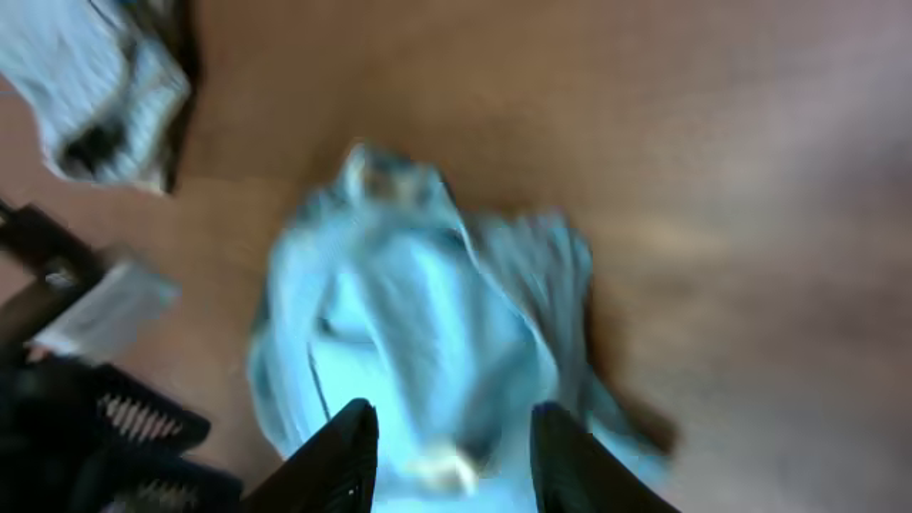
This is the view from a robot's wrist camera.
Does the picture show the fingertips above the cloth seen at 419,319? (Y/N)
N
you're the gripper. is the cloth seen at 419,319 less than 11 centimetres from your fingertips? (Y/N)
Y
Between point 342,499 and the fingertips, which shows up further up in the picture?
the fingertips
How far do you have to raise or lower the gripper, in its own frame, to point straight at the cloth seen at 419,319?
2.1 centimetres down
